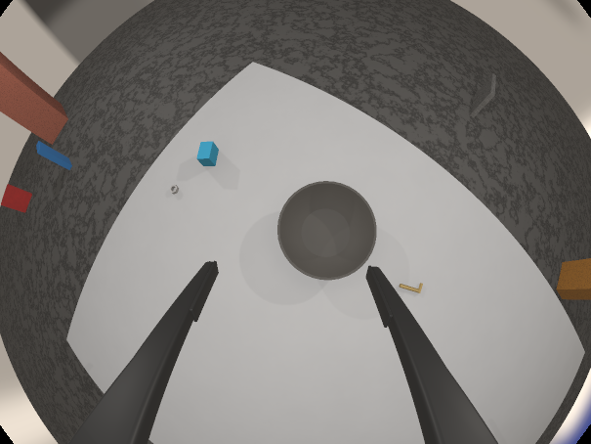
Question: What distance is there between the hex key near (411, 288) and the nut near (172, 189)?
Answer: Approximately 0.386 meters.

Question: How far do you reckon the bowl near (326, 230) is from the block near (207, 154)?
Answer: Approximately 0.202 meters.

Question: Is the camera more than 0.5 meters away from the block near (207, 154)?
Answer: No.

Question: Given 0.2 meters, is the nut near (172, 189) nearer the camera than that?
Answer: No.

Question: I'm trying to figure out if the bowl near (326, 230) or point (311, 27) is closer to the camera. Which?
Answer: The bowl near (326, 230).

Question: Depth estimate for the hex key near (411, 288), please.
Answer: Approximately 0.269 meters.

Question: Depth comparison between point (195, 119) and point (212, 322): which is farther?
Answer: Point (195, 119).

